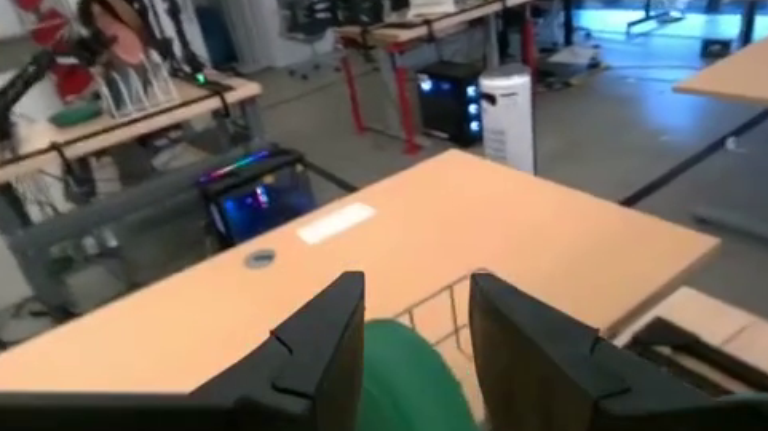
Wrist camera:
if the hand moves 13 centimeters straight ahead, does it still fall short of the racked plate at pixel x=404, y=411
Reply YES or NO.

YES

